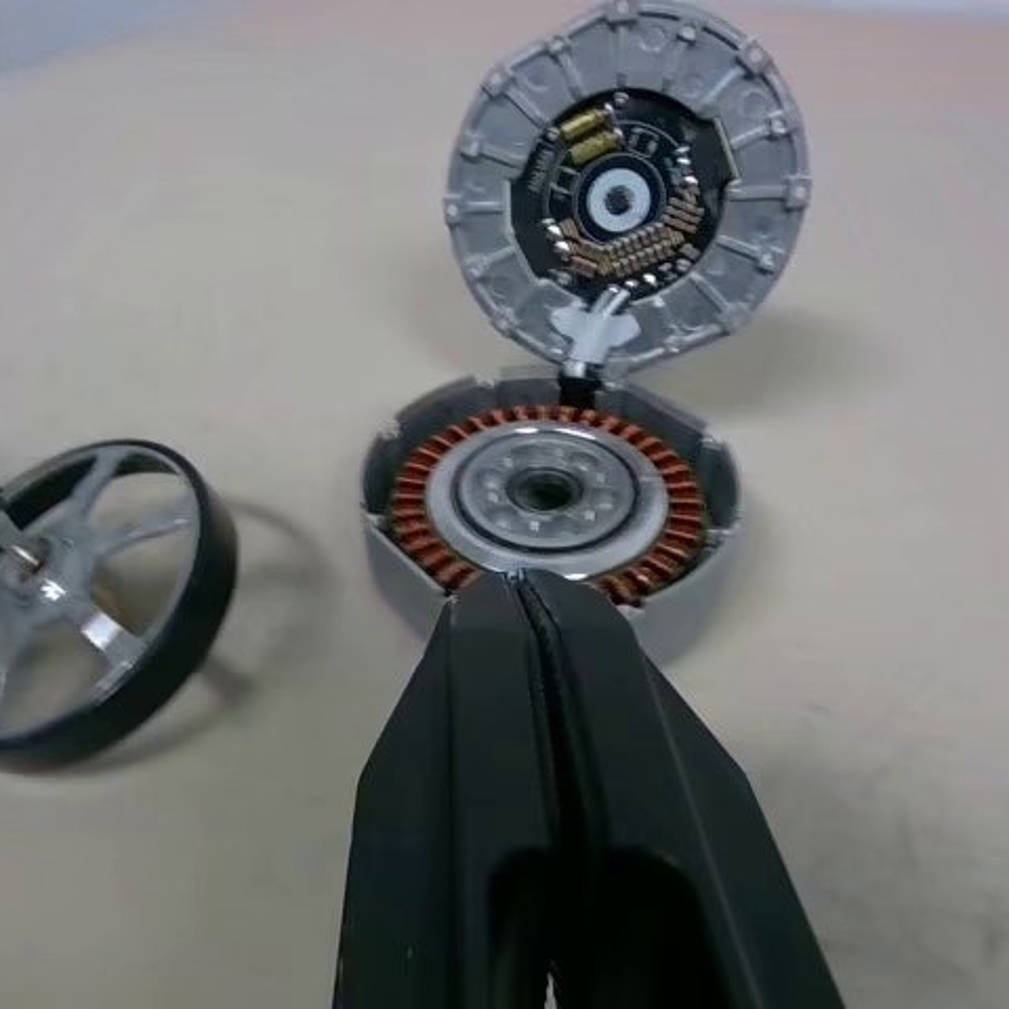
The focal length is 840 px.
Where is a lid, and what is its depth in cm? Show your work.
Position in the image: (629, 188)
Edge pixels: (463, 270), (792, 105)
Apparent span = √((792 - 463)² + (270 - 105)²) = 368 px
Actual span ≈ 9.0 cm
Depth = focal length × actual span / apparent span = 840 × 9.0 / 368 = 20.5 cm
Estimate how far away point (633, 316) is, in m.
0.227
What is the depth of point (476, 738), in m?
0.066
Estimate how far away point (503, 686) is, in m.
0.071
